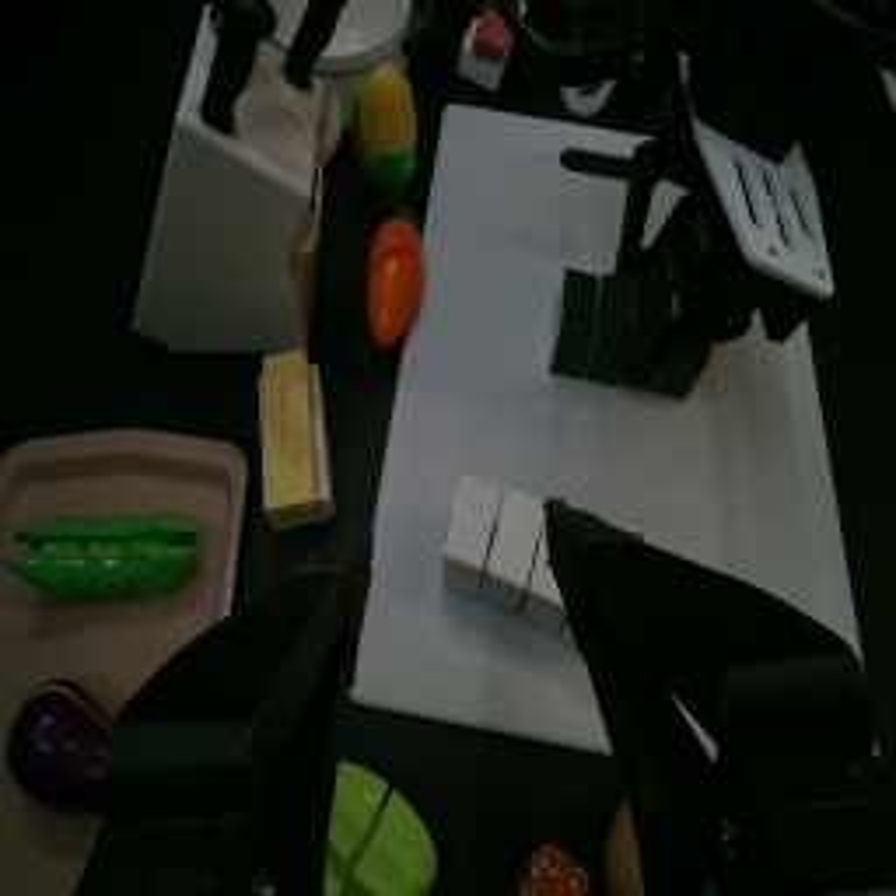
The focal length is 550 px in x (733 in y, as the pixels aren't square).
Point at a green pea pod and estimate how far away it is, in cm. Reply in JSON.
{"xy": [103, 551], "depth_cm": 27.7}
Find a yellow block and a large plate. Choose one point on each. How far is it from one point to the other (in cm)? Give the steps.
Yellow block: pixel (302, 439), depth: about 29.9 cm
Large plate: pixel (145, 649), depth: about 28.4 cm
Difference across the image: about 11.4 cm
Depth difference = 29.9 - 28.4 = 1.5 cm
Straight-line distance = sqrt(difference across the image^2 + depth difference^2) = sqrt(11.4^2 + 1.5^2) = 11.5 cm
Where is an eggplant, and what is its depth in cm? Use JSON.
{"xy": [61, 740], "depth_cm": 23.5}
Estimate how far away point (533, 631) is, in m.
0.292
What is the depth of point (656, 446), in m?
0.339
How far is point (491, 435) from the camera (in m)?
0.337
